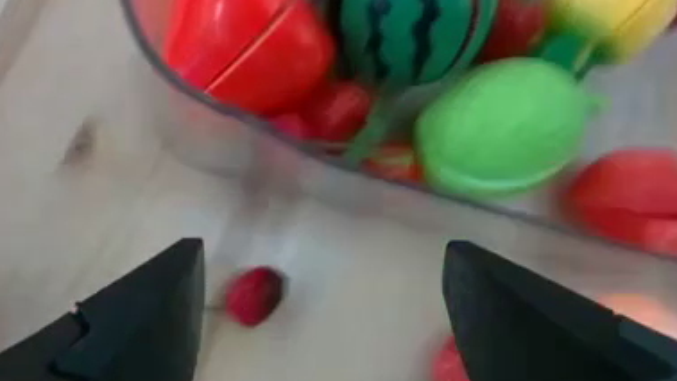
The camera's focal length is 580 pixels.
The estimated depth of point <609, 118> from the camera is 11.4 in.
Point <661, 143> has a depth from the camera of 11.7 in.
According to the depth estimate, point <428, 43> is 7.7 in from the camera.
